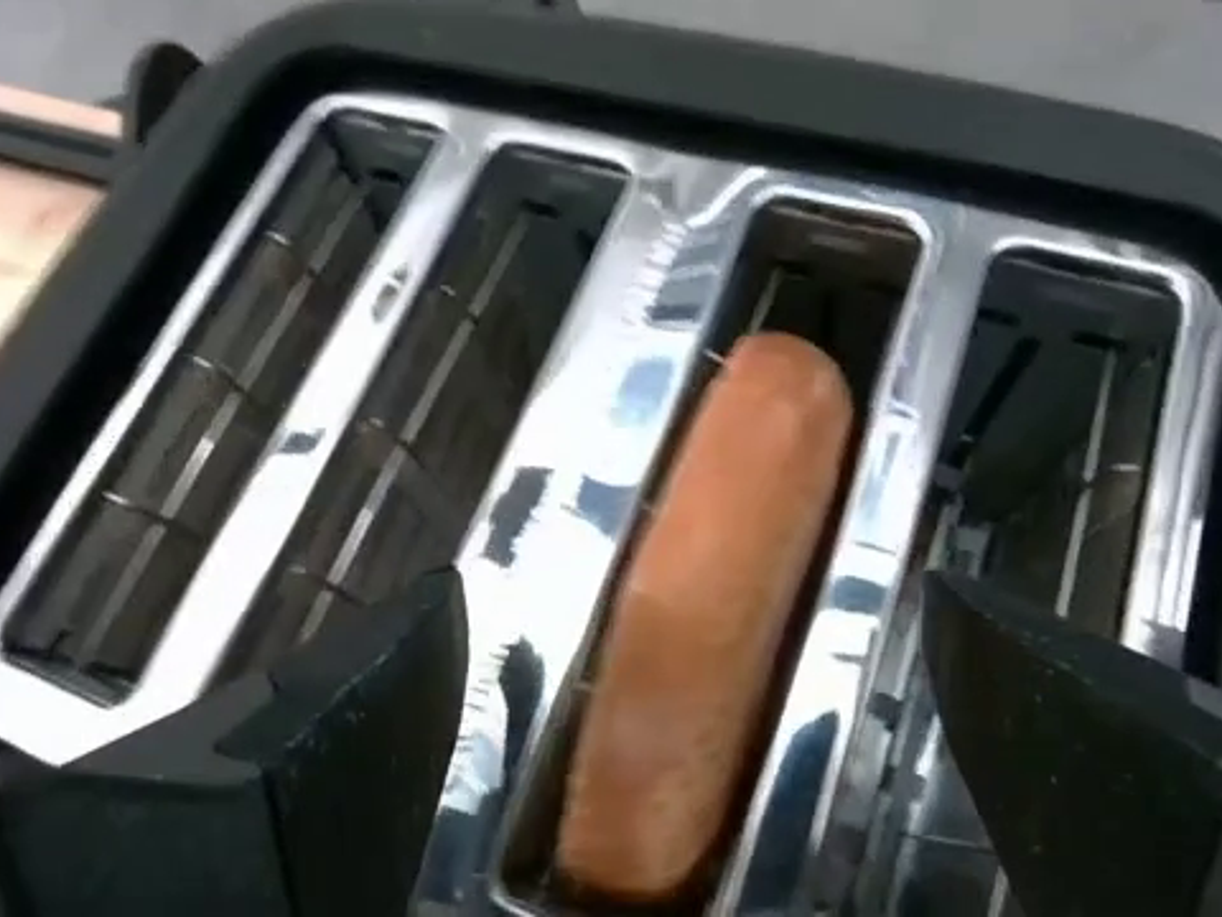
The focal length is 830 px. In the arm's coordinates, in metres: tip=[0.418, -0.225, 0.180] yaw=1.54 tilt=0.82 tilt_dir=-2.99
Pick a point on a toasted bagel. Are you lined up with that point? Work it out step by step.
Toasted bagel: pixel (703, 612)
Going straight down, the gripper lands at: (696, 606)
Offset right in the picture ≈ 0.001 m
Offset up in the picture ≈ 0.000 m
Picture right, in the arm's axes = (cos(yaw), sin(yaw)) = (cos(1.54), sin(1.54)) = (0.031, 1.000)
Picture up, in the arm's axes = (-sin(yaw), cos(yaw)) = (-1.000, 0.031)
Move = offset right * picture right + offset up * picture up = 0.001 * (0.031, 1.000) + 0.000 * (-1.000, 0.031) = (0.000, 0.001) m
Target = tip + move = (0.418, -0.225) + (0.000, 0.001) = (0.418, -0.224) m
Length of the move = sqrt(0.000^2 + 0.001^2) = 0.001 m
Lined up (within 0.02 m)? 0.001 < 0.02, so yes
